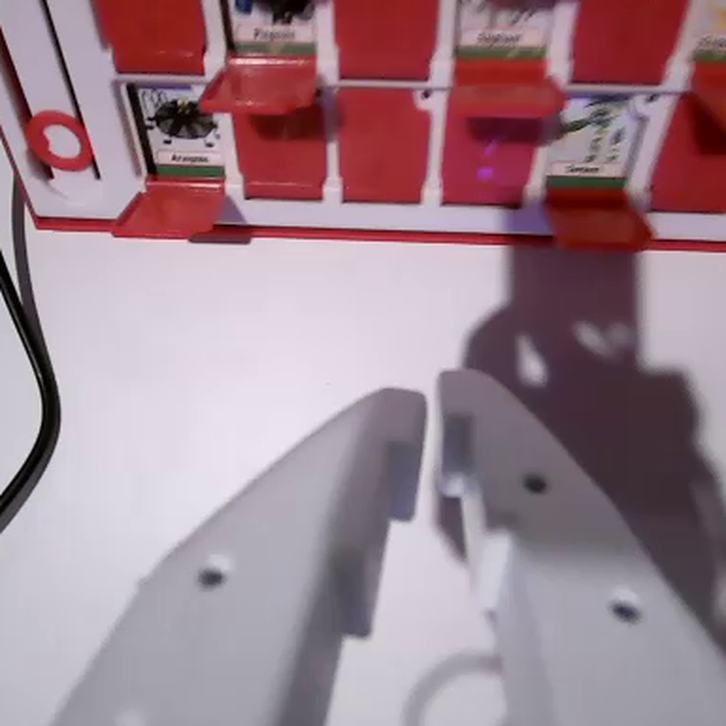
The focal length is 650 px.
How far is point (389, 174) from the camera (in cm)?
20.5
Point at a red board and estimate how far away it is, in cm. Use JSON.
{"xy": [376, 31], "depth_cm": 17.7}
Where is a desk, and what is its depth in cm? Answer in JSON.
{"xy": [225, 332], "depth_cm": 22.7}
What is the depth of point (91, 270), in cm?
23.2
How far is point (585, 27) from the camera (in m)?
0.17
